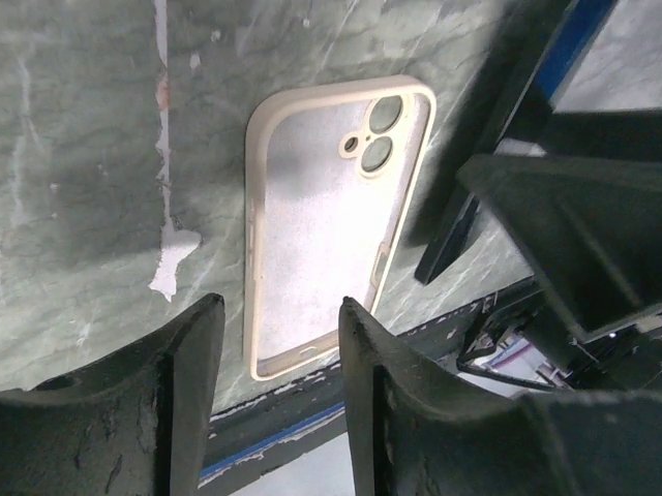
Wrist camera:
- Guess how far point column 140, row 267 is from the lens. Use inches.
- Point column 140, row 267 sits about 6.0 in away.
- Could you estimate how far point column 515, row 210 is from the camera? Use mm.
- Its depth is about 180 mm.
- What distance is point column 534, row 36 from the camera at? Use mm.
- 189 mm, roughly.
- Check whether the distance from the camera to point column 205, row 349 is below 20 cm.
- yes
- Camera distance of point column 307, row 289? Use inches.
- Roughly 8.7 in from the viewpoint.
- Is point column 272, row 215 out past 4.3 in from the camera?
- yes
